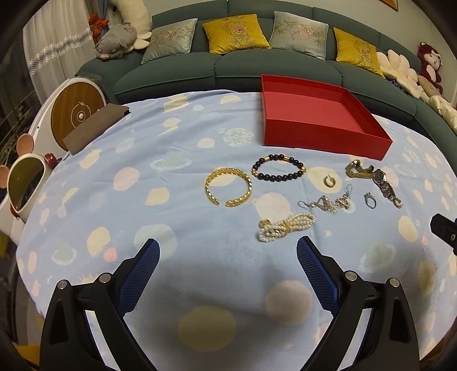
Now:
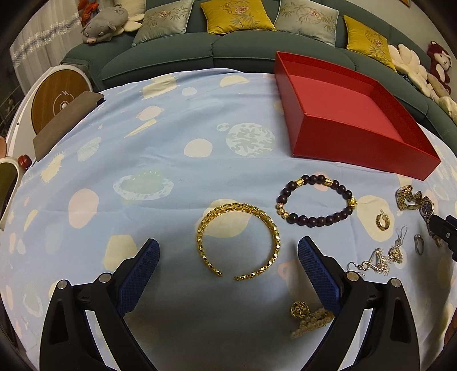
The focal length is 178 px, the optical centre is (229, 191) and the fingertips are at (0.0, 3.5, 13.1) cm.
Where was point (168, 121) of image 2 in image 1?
[185, 127]
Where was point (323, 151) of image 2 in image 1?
[285, 141]
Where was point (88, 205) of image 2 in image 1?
[130, 177]
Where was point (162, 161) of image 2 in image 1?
[183, 150]
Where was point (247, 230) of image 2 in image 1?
[233, 182]
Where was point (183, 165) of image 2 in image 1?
[197, 151]
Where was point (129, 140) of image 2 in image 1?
[158, 139]
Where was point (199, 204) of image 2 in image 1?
[207, 170]
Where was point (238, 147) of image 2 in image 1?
[230, 141]
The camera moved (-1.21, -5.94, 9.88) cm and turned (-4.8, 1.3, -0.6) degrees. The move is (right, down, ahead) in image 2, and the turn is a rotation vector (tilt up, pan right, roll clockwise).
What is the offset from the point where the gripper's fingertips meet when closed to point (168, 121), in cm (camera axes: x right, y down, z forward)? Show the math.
Match in image 1: (185, 127)
Lens distortion: too large to triangulate
Estimated depth ≈ 19.0 cm
Right of the camera ≈ -7.3 cm
Down from the camera ≈ -8.4 cm
Offset = (right, down, depth) - fingertips = (-7.3, -8.4, 19.0) - (0.0, 3.5, 13.1) = (-7.3, -11.9, 5.9) cm
Would closing now pinch that exact spot? no
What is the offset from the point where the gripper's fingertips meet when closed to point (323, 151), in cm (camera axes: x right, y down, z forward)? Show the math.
Match in image 1: (285, 141)
Lens distortion: too large to triangulate
Estimated depth ≈ 14.6 cm
Right of the camera ≈ 8.8 cm
Down from the camera ≈ -3.8 cm
Offset = (right, down, depth) - fingertips = (8.8, -3.8, 14.6) - (0.0, 3.5, 13.1) = (8.8, -7.3, 1.5) cm
Would closing now pinch that exact spot? no
